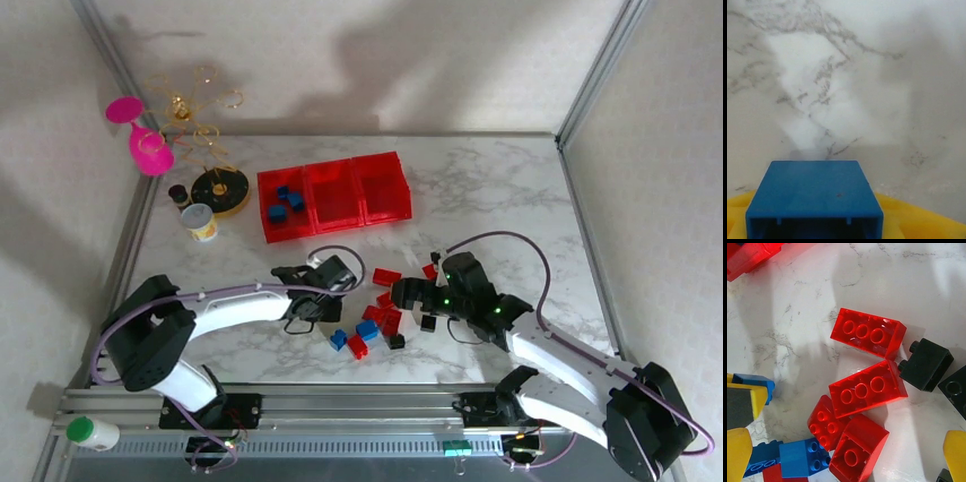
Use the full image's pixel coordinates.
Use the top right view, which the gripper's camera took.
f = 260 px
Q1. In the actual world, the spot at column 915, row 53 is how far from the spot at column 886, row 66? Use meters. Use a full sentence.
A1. The segment joining the spot at column 915, row 53 and the spot at column 886, row 66 has a length of 0.013 m.

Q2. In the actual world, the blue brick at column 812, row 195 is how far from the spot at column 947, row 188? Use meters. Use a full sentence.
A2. The segment joining the blue brick at column 812, row 195 and the spot at column 947, row 188 has a length of 0.075 m.

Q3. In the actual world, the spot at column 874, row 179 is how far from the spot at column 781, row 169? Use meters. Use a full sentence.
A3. The segment joining the spot at column 874, row 179 and the spot at column 781, row 169 has a length of 0.043 m.

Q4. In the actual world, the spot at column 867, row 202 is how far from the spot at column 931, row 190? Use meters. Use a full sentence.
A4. The segment joining the spot at column 867, row 202 and the spot at column 931, row 190 has a length of 0.061 m.

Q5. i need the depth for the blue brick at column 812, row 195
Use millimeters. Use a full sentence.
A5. The distance from the camera to the blue brick at column 812, row 195 is 70 mm.

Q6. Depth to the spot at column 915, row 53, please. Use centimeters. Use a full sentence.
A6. The camera sees the spot at column 915, row 53 at a depth of 11.0 cm.

